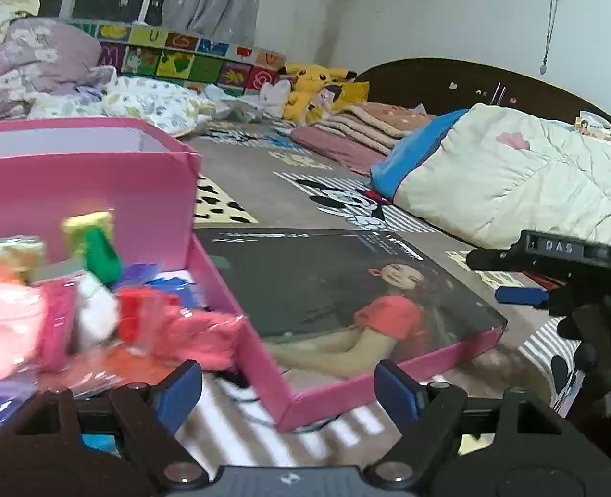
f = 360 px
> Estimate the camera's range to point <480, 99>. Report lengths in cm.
~120.5 centimetres
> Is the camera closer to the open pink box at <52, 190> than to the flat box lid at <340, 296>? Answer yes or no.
Yes
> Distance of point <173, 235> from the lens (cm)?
~29.2 centimetres
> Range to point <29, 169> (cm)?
~18.8 centimetres
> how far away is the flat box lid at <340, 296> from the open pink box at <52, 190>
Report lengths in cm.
~23.7 centimetres
